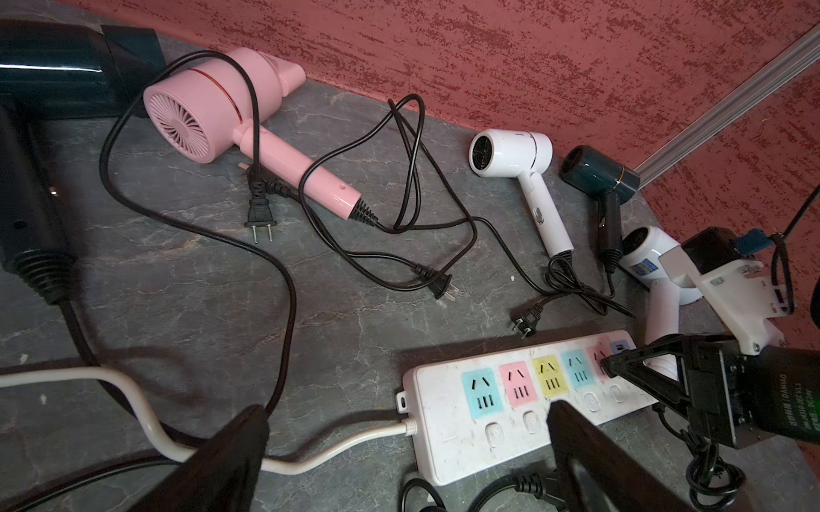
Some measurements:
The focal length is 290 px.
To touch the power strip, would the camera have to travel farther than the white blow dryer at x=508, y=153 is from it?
no
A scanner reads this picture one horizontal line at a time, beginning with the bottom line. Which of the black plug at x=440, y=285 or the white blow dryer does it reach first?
the black plug
